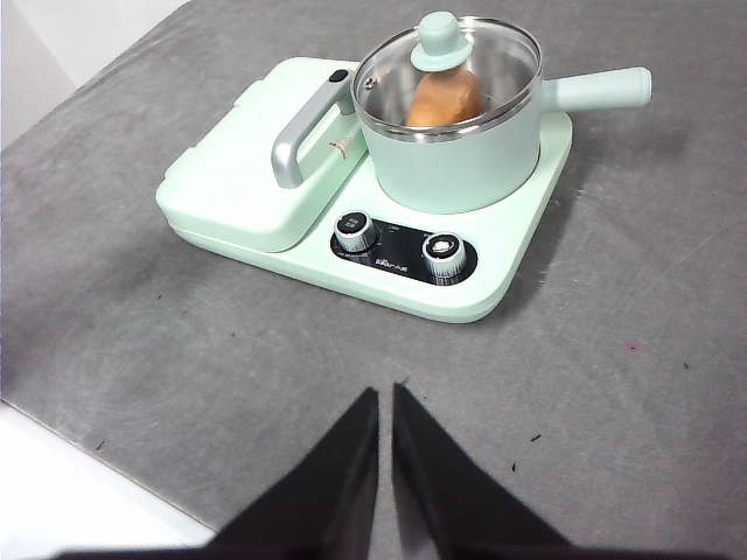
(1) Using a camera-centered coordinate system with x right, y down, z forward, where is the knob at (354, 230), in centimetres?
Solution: (-2.4, -4.1, 44.3)
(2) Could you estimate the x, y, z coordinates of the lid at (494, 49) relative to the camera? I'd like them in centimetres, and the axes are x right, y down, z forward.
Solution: (9.7, -19.9, 45.9)
